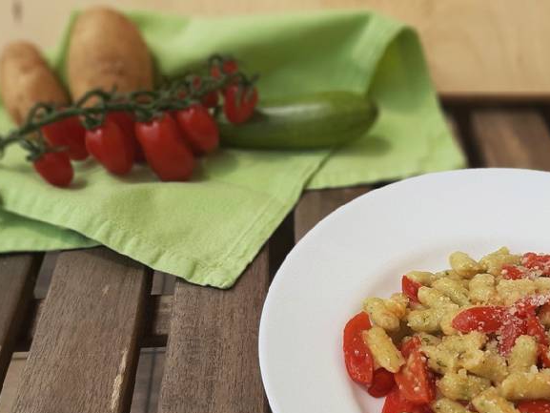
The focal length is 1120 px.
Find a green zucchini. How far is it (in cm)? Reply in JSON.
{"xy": [303, 122], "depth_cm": 71.7}
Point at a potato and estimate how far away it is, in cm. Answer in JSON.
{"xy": [107, 54], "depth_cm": 73.0}
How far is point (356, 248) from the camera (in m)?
0.602
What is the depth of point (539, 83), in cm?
77.5
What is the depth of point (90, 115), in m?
0.676
